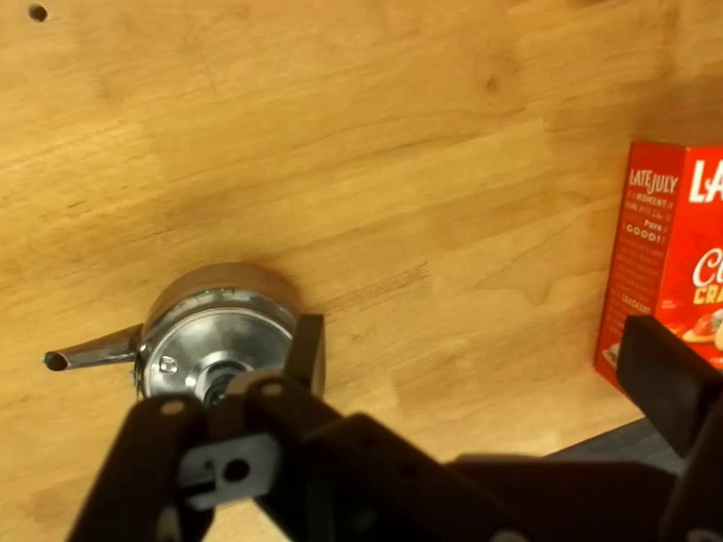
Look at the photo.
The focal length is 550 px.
> What's the z-distance of pixel (250, 246) from the camera, in cm?
About 38.9 centimetres
> What distance separates pixel (684, 156) from pixel (56, 89), in cm?
About 40.3 centimetres
> Depth of pixel (684, 156) from the viewer, in cm?
About 36.9 centimetres
> What is the distance between the camera and pixel (175, 354), in cm?
About 31.8 centimetres
> Need depth of pixel (202, 388) from the camera. Give it in cm.
About 31.9 centimetres
> Between pixel (297, 399) and pixel (376, 345), how much farther out is the latter, in cm?
About 32.1 centimetres
